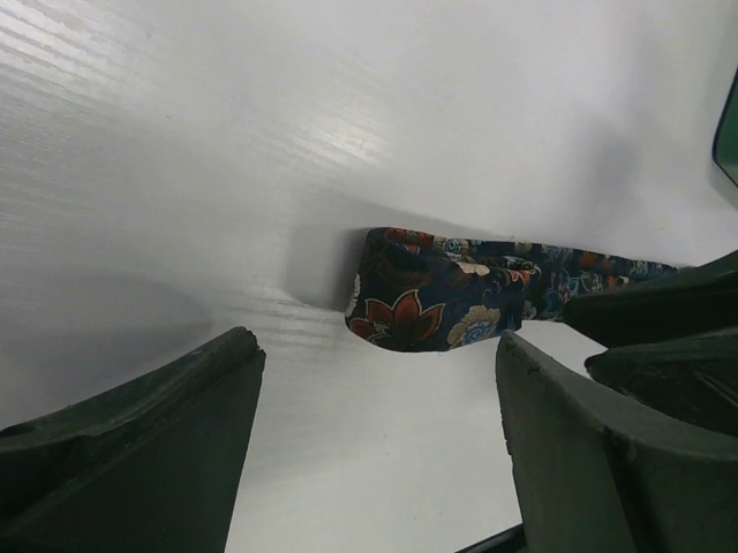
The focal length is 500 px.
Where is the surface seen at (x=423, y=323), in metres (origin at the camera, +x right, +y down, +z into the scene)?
(0.018, 0.015, 0.163)

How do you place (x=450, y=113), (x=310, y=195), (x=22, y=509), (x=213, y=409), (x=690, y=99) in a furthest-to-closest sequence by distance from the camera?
1. (x=690, y=99)
2. (x=450, y=113)
3. (x=310, y=195)
4. (x=213, y=409)
5. (x=22, y=509)

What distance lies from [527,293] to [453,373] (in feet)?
0.19

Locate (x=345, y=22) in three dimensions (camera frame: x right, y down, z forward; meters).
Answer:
(-0.007, -0.078, 0.155)

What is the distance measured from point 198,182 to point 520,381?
0.10 metres

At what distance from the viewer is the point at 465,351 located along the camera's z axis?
9.79 inches

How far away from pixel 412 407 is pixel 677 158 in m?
0.30

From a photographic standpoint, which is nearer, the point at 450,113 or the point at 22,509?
the point at 22,509

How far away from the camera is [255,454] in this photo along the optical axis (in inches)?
7.02

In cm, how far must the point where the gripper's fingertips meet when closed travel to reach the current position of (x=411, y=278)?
2.4

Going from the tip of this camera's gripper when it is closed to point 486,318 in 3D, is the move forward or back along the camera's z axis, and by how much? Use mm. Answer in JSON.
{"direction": "forward", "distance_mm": 37}

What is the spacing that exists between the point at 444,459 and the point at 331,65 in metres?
0.20

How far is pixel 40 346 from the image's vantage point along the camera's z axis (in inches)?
4.92

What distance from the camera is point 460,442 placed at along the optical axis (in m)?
0.27

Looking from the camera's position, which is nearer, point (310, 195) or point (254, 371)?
point (254, 371)

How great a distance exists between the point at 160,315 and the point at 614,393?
0.383ft

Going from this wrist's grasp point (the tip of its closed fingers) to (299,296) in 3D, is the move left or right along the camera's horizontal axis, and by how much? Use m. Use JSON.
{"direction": "left", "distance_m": 0.026}

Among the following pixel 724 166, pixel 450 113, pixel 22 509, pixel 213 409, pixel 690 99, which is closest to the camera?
pixel 22 509

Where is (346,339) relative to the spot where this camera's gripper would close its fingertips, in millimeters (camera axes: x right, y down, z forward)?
(-11, 6, 43)

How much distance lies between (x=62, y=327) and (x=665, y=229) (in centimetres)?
41.9

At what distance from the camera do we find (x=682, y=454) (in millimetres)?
55

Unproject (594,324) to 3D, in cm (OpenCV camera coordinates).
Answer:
(10.2, 2.2, 22.1)

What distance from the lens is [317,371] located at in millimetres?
187

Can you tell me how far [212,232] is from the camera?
14.6 cm

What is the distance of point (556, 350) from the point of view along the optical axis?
0.32m

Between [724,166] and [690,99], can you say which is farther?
[724,166]

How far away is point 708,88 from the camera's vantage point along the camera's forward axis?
37.5 centimetres
